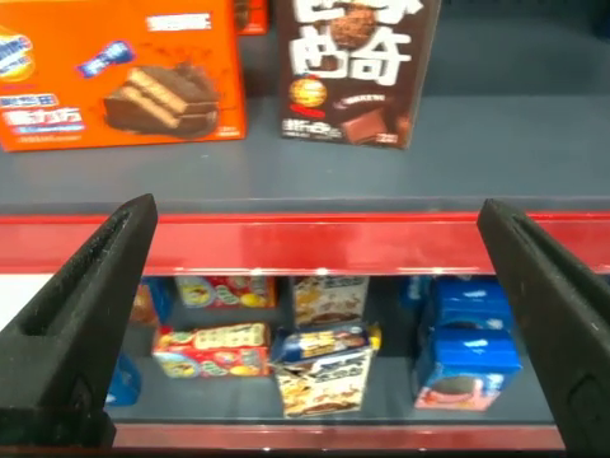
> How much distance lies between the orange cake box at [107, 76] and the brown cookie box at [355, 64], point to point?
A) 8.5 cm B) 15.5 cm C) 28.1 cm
B
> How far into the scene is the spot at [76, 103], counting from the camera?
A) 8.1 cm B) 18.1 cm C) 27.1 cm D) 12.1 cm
C
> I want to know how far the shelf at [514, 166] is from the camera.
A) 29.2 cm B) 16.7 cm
A
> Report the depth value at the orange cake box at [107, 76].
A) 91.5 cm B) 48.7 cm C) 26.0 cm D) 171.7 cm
C
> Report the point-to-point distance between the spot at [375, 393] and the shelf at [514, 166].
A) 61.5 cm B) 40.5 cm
B
